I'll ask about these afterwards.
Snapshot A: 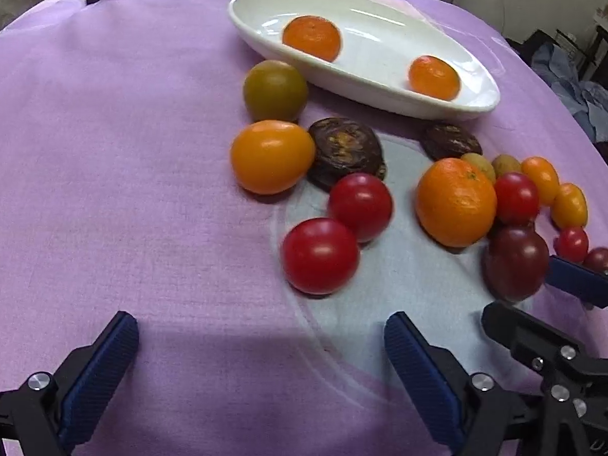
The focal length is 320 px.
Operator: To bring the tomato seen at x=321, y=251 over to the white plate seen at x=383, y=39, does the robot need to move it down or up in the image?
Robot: Up.
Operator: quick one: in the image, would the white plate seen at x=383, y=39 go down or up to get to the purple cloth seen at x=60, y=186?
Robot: Down.
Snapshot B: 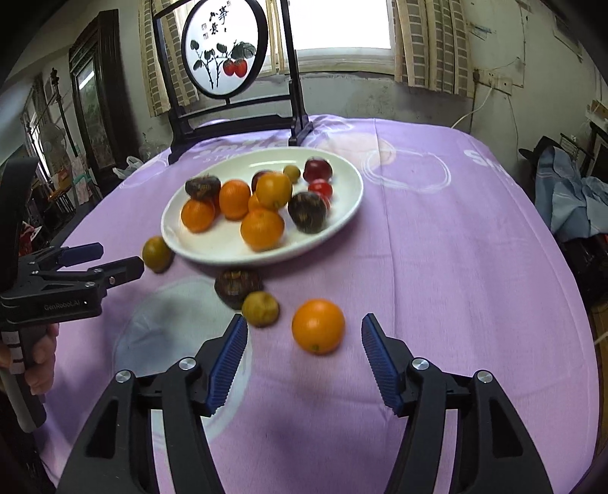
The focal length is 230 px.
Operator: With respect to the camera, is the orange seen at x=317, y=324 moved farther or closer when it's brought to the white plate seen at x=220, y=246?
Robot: Farther.
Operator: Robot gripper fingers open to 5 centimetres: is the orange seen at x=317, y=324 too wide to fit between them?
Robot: No.
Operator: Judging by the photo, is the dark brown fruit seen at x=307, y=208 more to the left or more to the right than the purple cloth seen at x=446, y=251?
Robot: Left.
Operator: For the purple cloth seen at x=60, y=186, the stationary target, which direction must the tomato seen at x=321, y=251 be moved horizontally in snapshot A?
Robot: Left.
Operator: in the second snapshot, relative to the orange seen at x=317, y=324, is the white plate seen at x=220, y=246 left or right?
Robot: Left.
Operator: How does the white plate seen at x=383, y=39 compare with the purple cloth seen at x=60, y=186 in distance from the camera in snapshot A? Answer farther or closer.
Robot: Farther.
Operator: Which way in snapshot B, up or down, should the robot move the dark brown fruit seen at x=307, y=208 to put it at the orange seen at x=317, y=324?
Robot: Down.
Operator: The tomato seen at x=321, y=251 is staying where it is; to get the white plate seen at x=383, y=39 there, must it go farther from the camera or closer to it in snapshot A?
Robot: Closer.
